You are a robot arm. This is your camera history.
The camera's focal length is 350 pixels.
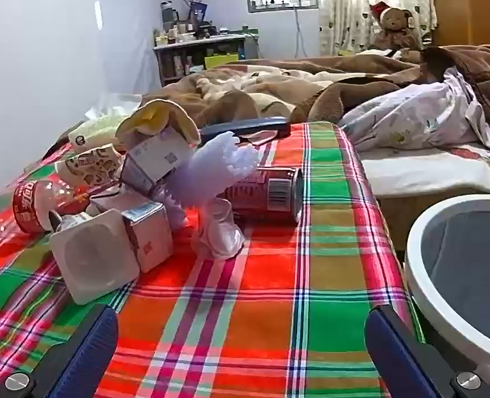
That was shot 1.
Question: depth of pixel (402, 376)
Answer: 3.1 inches

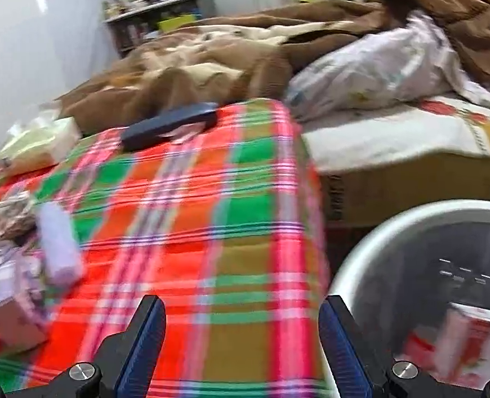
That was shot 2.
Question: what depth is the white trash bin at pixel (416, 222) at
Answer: 9.8 inches

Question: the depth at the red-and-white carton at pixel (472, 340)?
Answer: 7.4 inches

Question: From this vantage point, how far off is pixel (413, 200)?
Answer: 23.4 inches

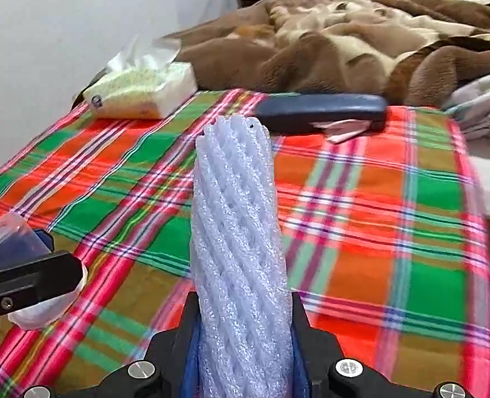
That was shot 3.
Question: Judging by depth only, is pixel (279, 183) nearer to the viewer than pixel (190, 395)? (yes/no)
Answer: no

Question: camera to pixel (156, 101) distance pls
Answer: 16.5 inches

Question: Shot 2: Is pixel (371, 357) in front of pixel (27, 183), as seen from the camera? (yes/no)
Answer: yes

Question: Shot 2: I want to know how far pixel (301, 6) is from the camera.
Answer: 57.0 inches

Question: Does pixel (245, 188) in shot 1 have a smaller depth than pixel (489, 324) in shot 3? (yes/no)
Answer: no

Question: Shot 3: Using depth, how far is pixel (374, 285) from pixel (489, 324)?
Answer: 3.4 inches

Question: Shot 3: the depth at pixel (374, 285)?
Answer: 8.2 inches

